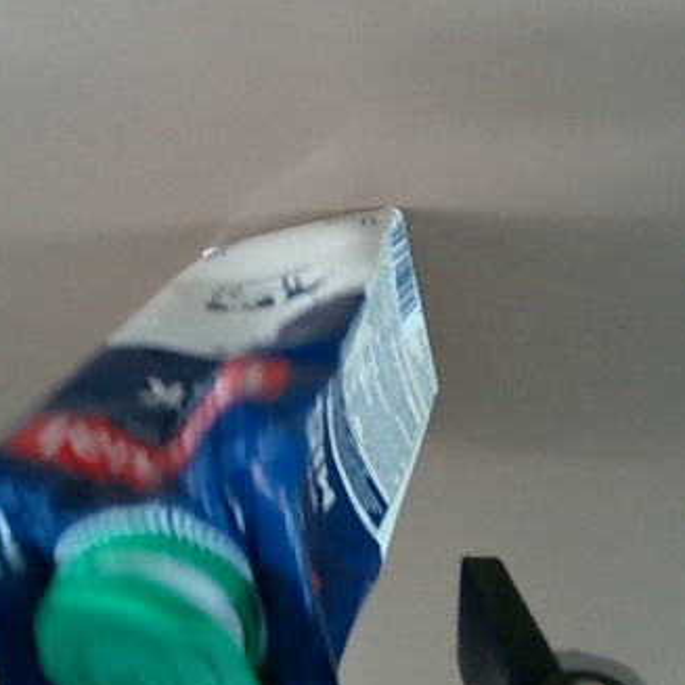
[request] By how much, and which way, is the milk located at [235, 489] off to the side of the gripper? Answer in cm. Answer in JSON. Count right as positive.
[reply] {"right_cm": 0.2}
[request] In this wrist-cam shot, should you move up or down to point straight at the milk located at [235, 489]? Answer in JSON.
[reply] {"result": "up"}
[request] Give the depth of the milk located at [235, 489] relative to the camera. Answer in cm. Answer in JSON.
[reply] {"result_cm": 13.8}
